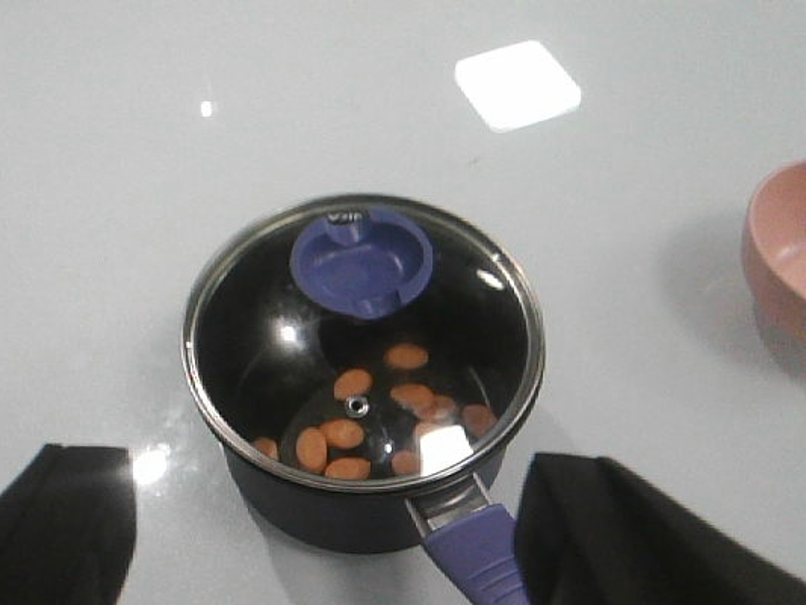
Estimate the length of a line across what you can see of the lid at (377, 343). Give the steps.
Physical span ≈ 16.8 cm
Endpoints: (185, 343), (542, 343)
Apparent span = 542 - 185 = 357 px
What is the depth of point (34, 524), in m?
0.086
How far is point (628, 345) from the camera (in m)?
0.449
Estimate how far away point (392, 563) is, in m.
0.376
